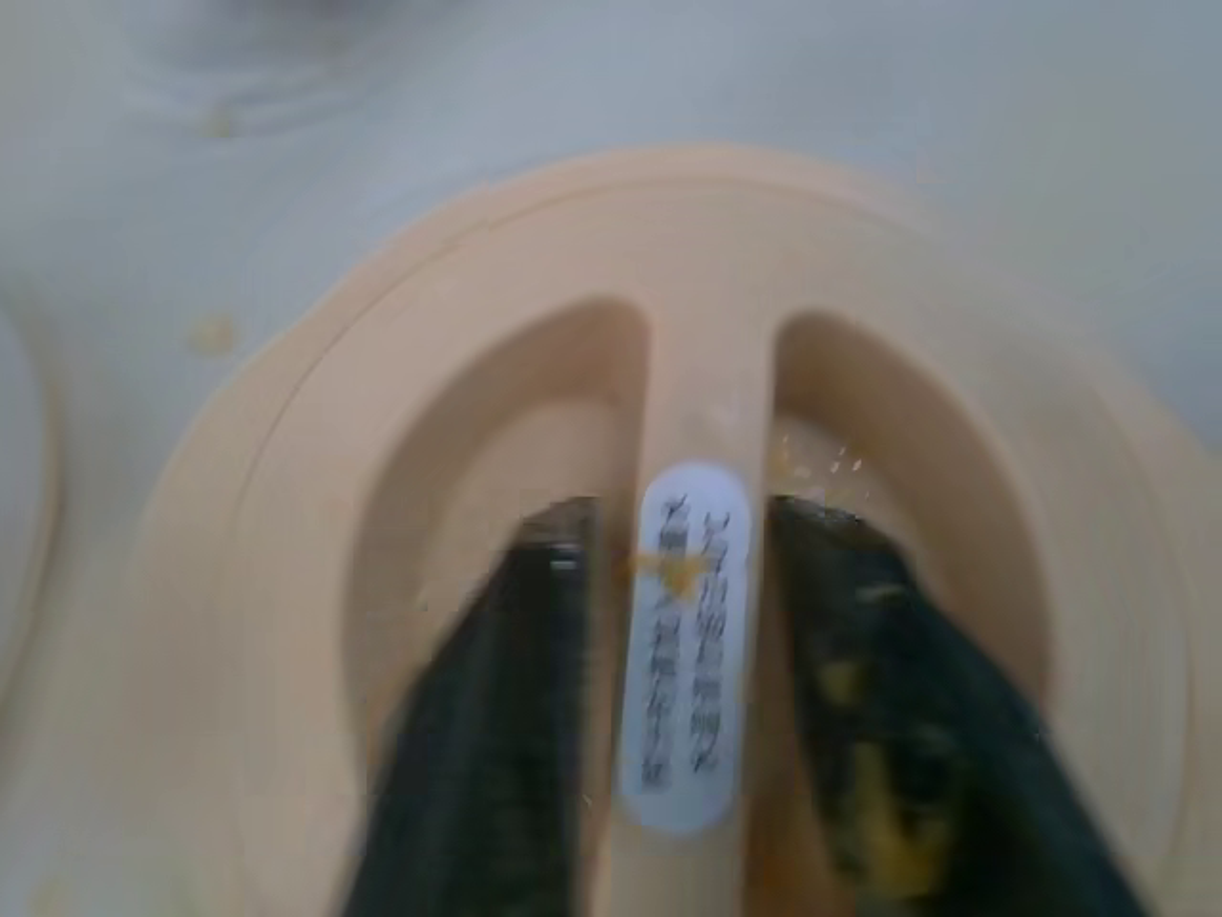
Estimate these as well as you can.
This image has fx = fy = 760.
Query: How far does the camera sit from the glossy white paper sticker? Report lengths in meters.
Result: Roughly 0.083 meters
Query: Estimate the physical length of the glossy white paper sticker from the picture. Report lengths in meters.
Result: Roughly 0.042 meters
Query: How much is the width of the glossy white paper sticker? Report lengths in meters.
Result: Roughly 0.013 meters
